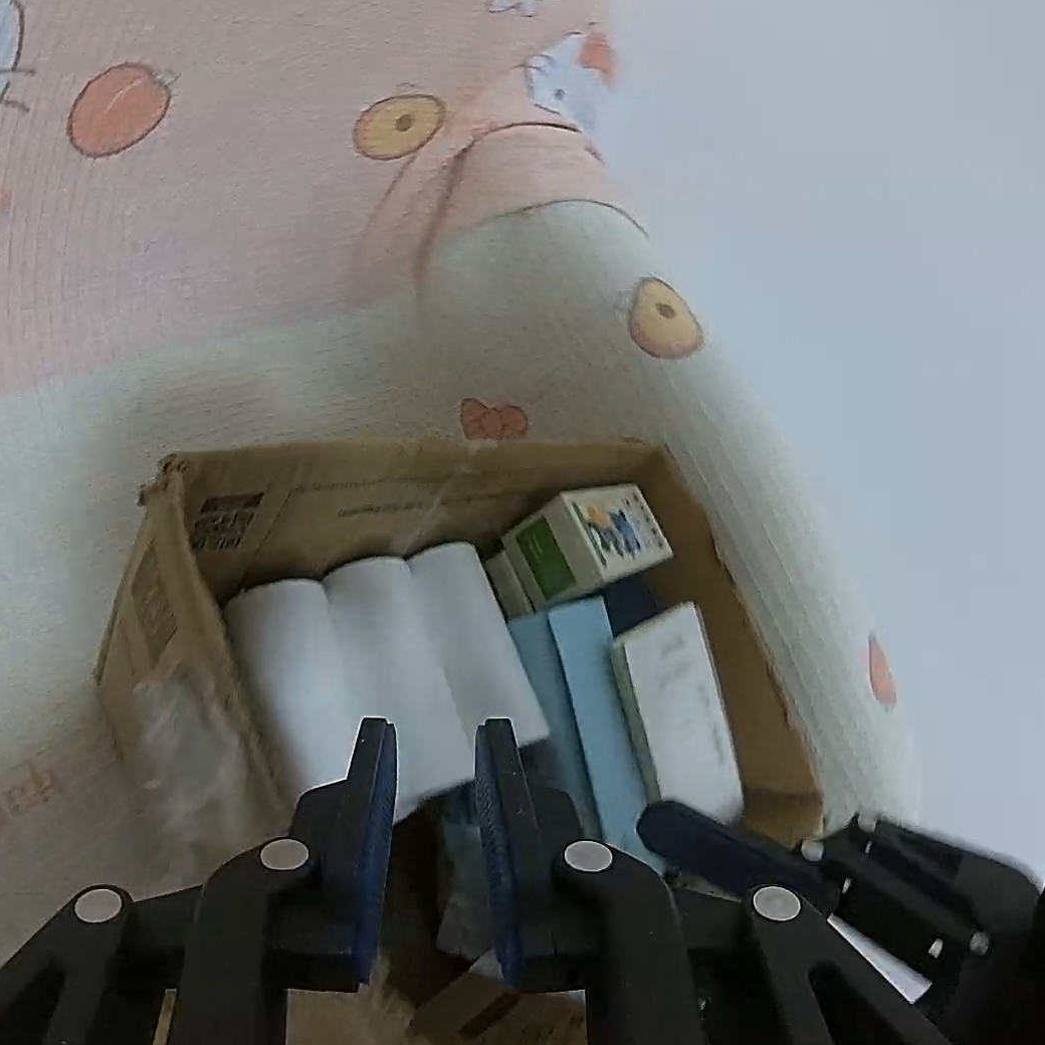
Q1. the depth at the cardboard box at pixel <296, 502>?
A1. Approximately 19.4 centimeters

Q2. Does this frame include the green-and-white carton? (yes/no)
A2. Yes

